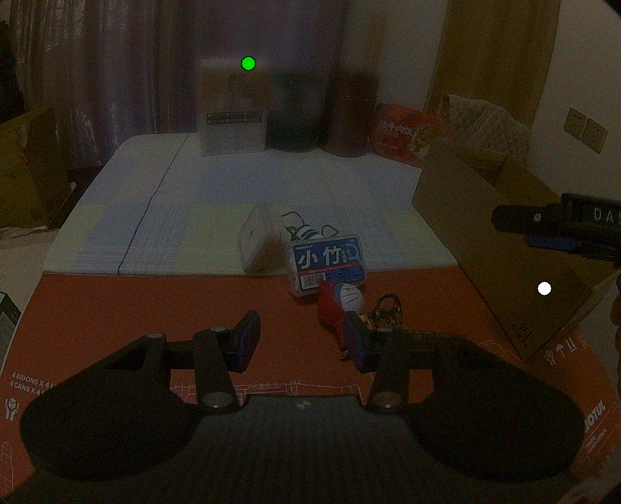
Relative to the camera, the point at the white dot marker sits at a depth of 23.5 cm.
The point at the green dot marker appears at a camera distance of 45.3 cm.
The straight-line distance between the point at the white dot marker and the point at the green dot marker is 57.4 cm.
